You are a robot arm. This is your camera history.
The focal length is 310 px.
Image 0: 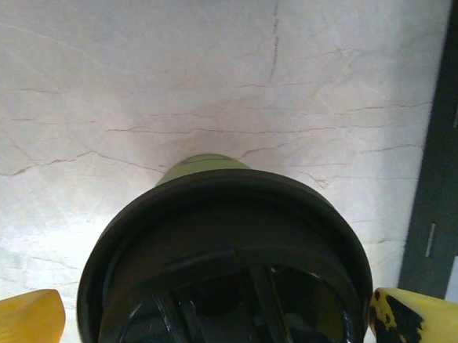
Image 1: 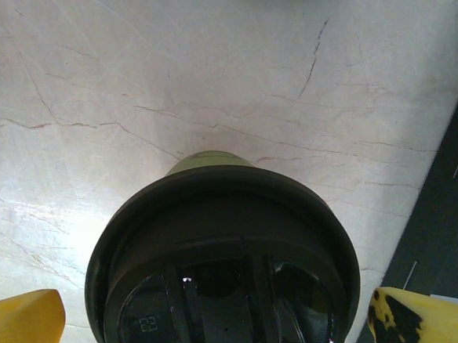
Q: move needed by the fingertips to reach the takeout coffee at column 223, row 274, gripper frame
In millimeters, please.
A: Right 2 mm, up 19 mm and back 7 mm
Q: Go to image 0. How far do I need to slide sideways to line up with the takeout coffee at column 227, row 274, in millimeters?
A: Right 2 mm
